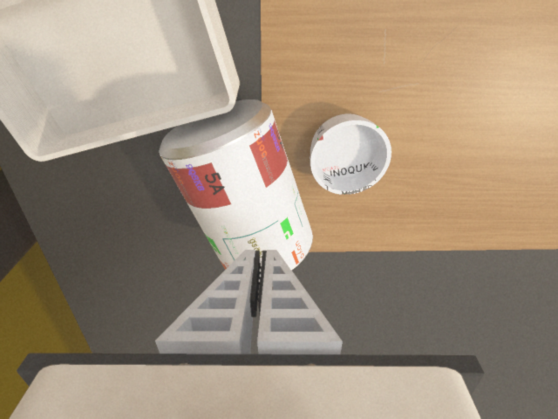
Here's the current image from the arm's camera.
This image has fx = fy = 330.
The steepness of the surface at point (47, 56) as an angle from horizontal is 0°.
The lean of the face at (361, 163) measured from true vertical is 90°.
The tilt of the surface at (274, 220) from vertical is 59°.
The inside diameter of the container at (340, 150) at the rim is 5.2 cm.
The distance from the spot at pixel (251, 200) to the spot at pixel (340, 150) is 9.3 cm.
